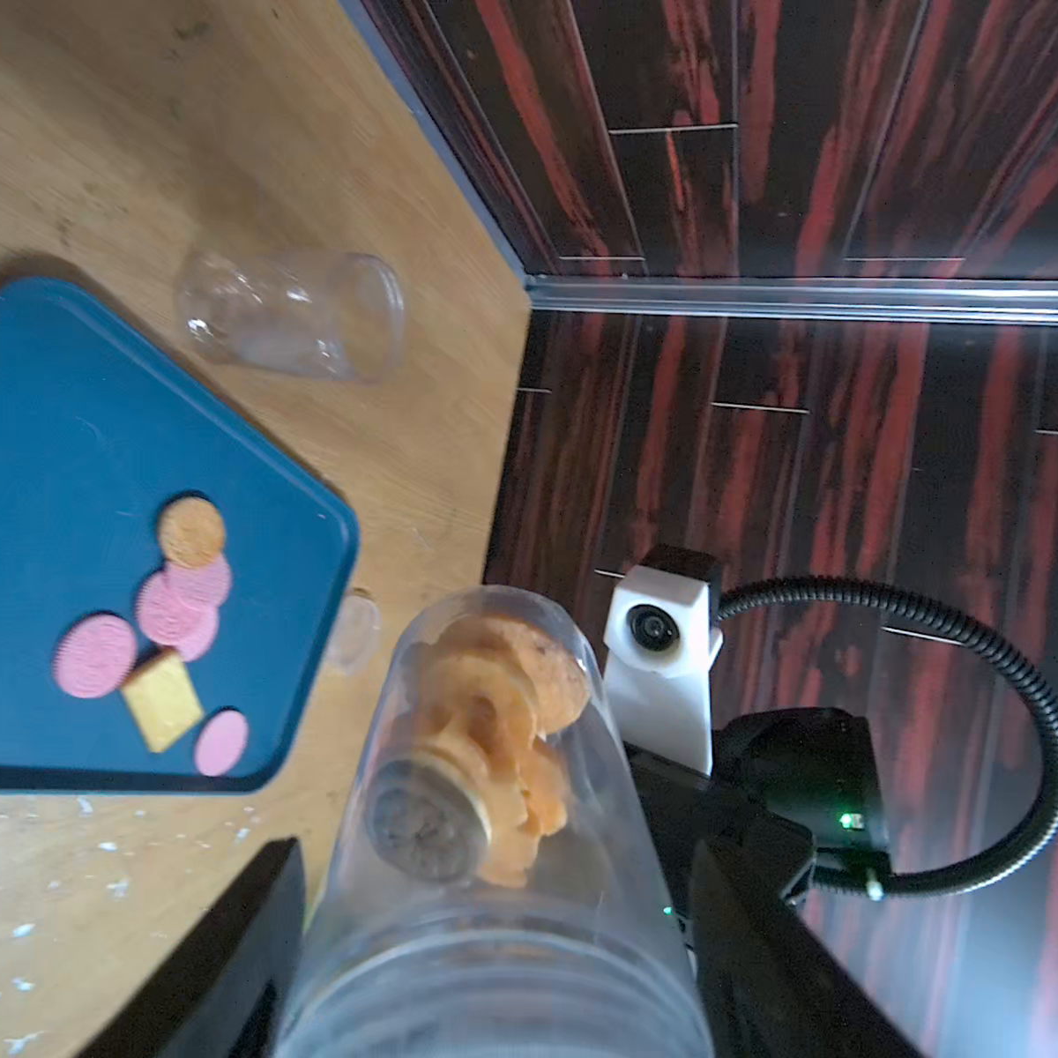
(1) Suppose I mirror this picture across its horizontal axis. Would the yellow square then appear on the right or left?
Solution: Left.
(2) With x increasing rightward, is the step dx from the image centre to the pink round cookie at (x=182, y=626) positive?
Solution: No.
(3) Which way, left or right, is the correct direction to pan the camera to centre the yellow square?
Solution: Left.
